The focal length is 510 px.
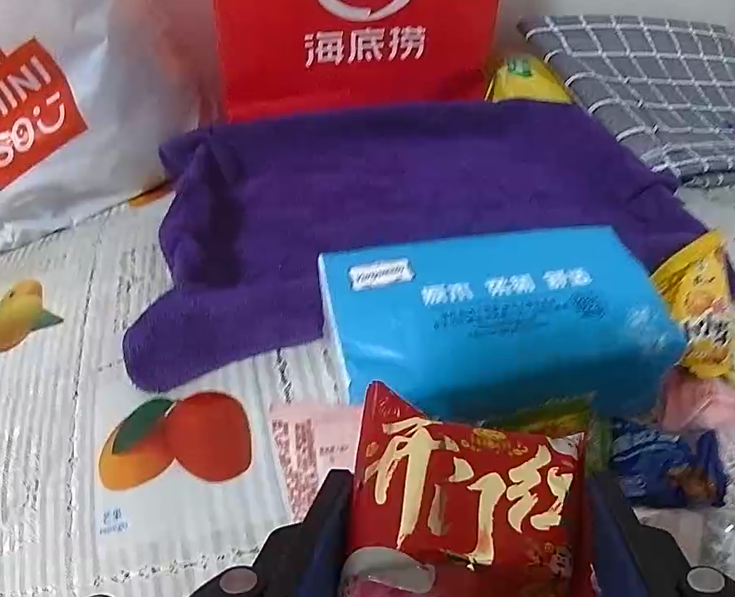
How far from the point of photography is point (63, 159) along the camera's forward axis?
31.9 cm

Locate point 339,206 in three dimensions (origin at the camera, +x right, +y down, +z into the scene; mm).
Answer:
(-21, -64, 354)

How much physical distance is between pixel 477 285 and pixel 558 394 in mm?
57

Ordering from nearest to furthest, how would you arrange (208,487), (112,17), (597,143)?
1. (208,487)
2. (112,17)
3. (597,143)

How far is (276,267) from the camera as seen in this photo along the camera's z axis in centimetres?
31.0

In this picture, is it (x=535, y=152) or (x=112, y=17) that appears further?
(x=535, y=152)

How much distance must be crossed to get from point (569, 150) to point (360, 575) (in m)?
0.40

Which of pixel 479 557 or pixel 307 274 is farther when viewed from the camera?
pixel 307 274

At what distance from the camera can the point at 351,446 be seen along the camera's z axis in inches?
6.89

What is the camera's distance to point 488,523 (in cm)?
9.1

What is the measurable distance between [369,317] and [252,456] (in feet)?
0.28

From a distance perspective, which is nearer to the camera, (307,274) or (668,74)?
(307,274)

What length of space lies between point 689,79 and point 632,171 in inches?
10.14

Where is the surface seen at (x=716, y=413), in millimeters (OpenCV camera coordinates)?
(170, 54, 205)

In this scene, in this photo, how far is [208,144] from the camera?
368mm

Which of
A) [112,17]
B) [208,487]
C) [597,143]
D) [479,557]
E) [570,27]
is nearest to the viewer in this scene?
[479,557]

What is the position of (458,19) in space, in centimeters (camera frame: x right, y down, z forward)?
(6.2, -22.7, 36.5)

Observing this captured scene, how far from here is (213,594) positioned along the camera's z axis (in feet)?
0.23

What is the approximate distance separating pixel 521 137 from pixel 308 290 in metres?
0.27

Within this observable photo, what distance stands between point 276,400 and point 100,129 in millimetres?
241

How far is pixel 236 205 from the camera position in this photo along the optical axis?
14.09 inches

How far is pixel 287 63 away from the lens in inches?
14.49

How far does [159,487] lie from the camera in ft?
0.69
